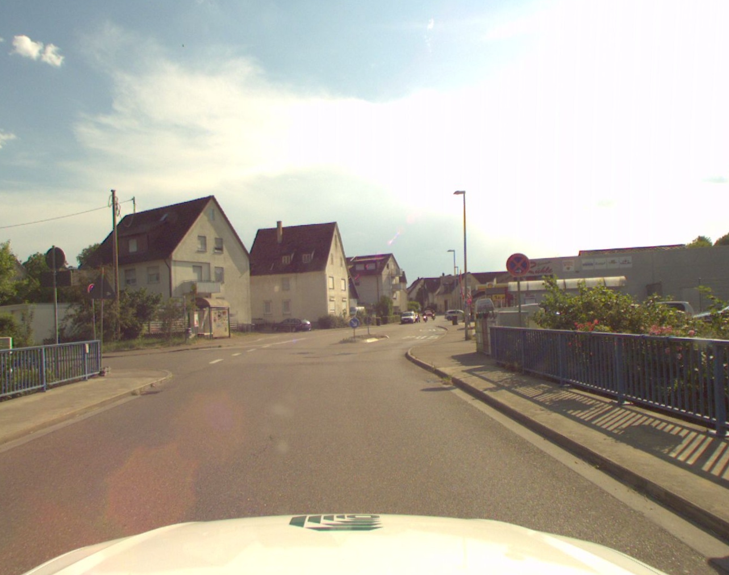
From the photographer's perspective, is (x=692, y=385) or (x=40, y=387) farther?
(x=40, y=387)

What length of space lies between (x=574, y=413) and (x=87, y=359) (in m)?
11.9

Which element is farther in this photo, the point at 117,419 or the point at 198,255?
the point at 198,255

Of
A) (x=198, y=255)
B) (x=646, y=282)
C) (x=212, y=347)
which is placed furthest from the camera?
(x=198, y=255)

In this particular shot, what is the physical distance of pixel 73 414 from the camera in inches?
356

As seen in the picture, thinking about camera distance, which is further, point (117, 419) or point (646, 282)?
point (646, 282)

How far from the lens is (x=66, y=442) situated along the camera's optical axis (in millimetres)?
6833

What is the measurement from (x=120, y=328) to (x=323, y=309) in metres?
32.5

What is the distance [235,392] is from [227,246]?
40263 mm

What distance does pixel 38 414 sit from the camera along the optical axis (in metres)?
8.50

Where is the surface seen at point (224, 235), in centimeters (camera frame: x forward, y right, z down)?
(4904, -1283, -460)

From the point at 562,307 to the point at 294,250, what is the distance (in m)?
54.5

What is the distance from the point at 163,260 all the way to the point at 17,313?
14067mm

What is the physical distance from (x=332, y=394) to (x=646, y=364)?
16.6 feet

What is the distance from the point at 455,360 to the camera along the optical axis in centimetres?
1557

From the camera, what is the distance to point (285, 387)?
11.3 metres

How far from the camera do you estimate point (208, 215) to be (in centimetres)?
4759

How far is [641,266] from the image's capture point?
36.5 metres

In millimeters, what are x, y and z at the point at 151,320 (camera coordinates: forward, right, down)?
(34498, -13797, 2102)

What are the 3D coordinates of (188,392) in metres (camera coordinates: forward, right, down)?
(11.24, -3.72, 2.16)

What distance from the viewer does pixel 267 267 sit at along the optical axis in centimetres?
6511

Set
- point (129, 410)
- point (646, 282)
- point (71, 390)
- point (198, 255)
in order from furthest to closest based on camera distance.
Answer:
point (198, 255) → point (646, 282) → point (71, 390) → point (129, 410)

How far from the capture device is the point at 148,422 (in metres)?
8.00
